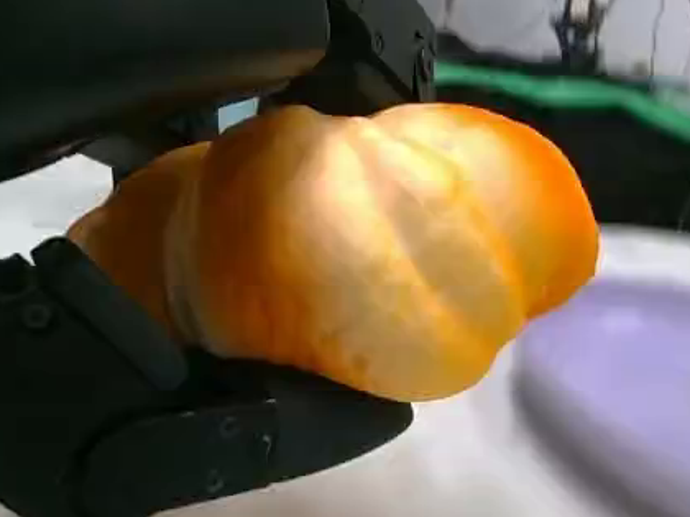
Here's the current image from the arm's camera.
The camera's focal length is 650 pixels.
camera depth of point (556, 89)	757 mm.
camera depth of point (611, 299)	309 mm.
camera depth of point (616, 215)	761 mm.
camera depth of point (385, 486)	195 mm.
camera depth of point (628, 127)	737 mm.
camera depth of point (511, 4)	1390 mm.
